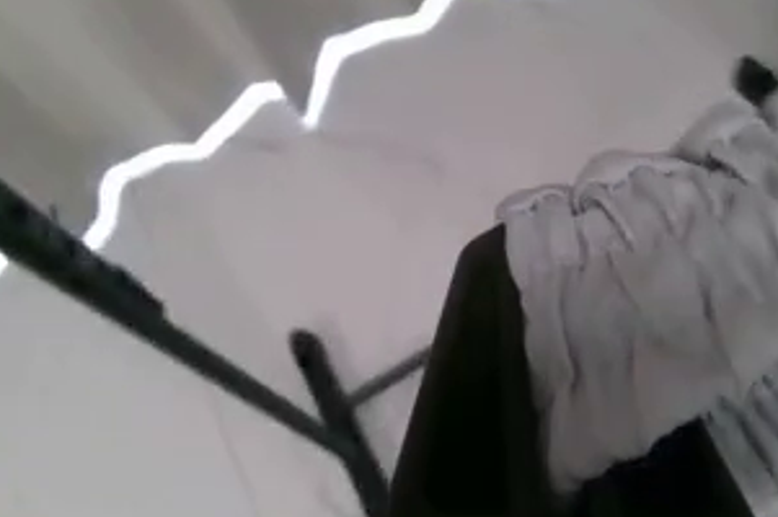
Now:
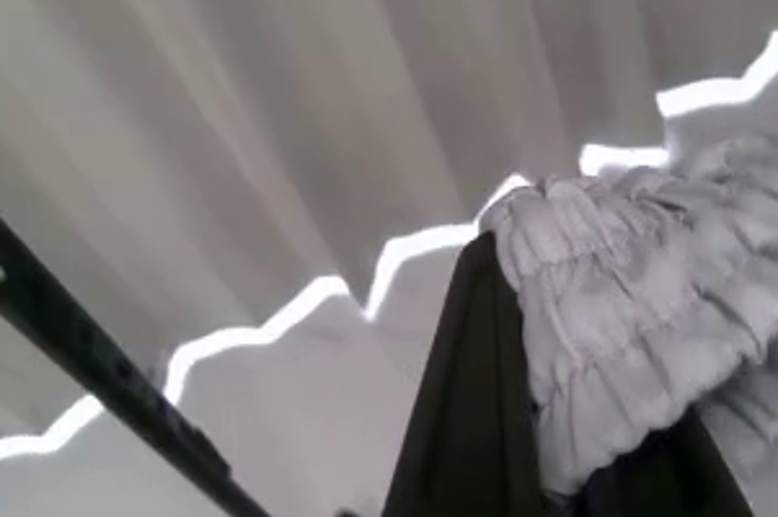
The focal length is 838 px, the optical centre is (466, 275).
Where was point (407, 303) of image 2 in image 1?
[350, 108]
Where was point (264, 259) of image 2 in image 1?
[191, 68]
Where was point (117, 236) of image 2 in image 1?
[16, 48]
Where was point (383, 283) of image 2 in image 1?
[323, 85]
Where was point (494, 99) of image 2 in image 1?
out of view
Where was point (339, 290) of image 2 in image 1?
[275, 97]
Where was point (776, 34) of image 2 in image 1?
out of view
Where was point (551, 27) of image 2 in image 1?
out of view
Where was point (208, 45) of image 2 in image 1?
out of view
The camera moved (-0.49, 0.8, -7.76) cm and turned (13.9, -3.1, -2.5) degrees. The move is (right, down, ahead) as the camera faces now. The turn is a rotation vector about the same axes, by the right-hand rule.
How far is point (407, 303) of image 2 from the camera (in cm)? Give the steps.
Match in image 1: (350, 108)
Lens distortion: small
Corrected for the turn = (350, 108) rotated by (-13.9, 3.1, 2.5) degrees = (401, 310)
Shift in y = 310 - 303 = 7 px, too small to triangulate
Estimated depth ≈ 145.4 cm
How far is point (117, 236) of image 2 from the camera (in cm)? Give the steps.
Match in image 1: (16, 48)
Lens distortion: too large to triangulate
Estimated depth ≈ 127.7 cm
